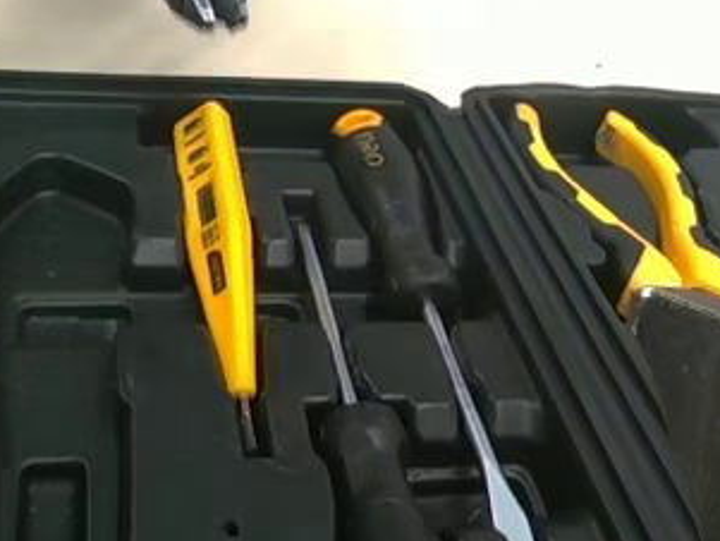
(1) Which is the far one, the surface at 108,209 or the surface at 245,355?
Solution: the surface at 108,209
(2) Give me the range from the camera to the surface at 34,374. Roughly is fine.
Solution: about 22 cm
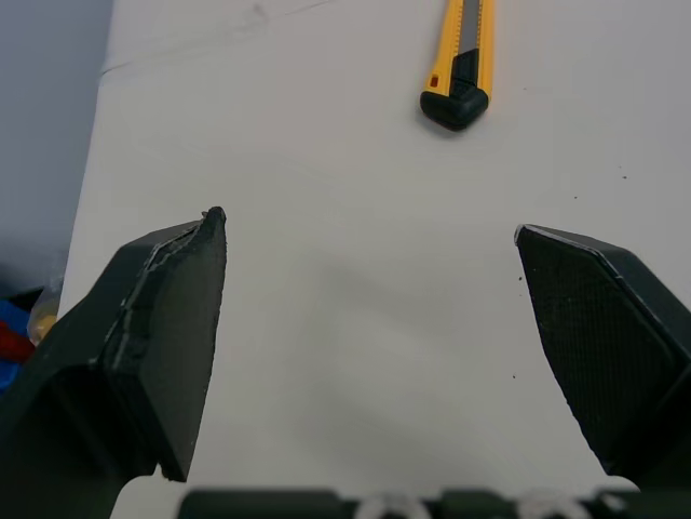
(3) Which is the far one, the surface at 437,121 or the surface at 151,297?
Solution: the surface at 437,121
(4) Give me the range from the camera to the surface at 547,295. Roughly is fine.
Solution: about 9 cm
